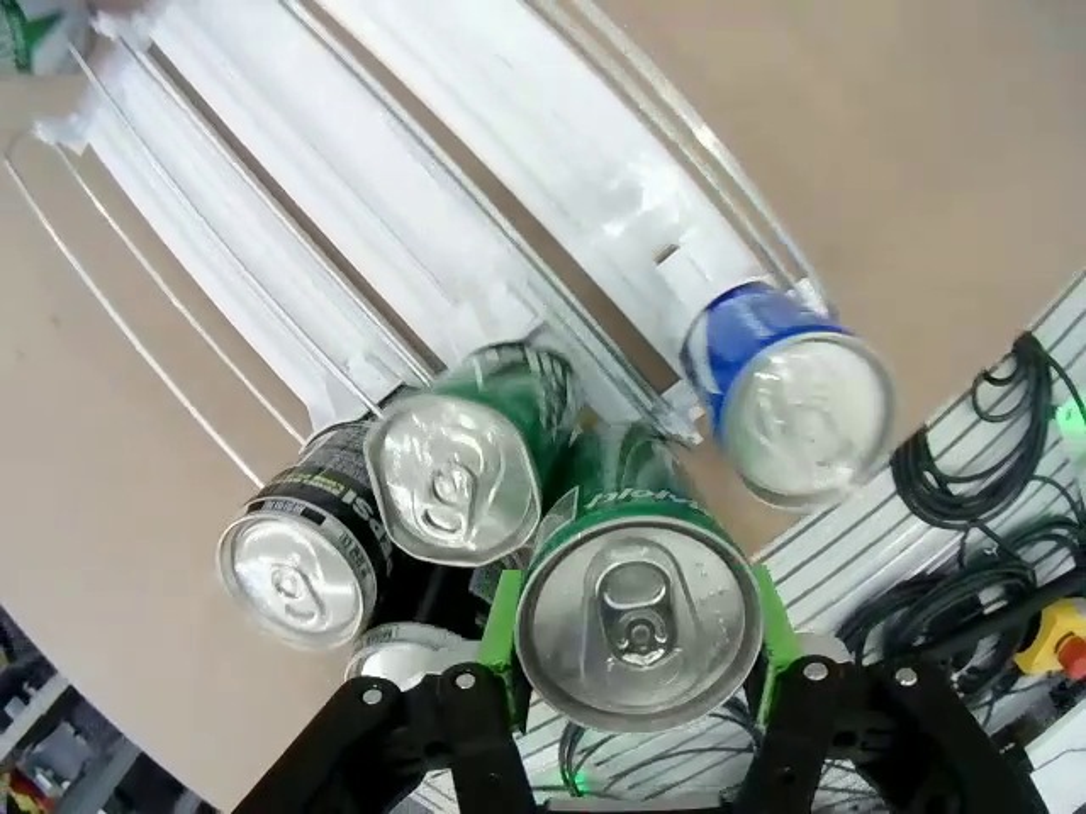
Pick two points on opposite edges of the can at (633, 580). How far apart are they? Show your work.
Physical size ≈ 4.5 cm
Edge pixels: (520, 658), (716, 524)
Size in pixels = √((716 - 520)² + (658 - 524)²) = 237 px
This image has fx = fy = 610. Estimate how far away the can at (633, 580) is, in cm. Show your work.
Depth = focal length · physical size / size in pixels = 610 · 4.5 / 237 = 11.6 cm
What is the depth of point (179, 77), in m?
0.26
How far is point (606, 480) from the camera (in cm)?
14.0
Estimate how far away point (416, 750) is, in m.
0.09
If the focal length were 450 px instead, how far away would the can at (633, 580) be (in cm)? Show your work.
Depth = focal length · physical size / size in pixels = 450 · 4.5 / 237 = 8.5 cm
